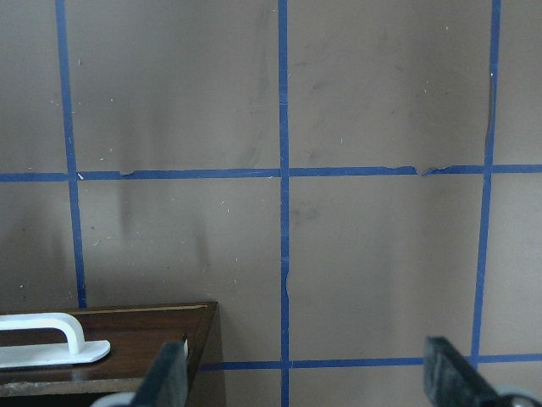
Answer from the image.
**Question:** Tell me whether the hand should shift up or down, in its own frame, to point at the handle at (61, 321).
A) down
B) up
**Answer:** A) down

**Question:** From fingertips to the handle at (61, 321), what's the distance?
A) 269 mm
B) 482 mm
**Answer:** A) 269 mm

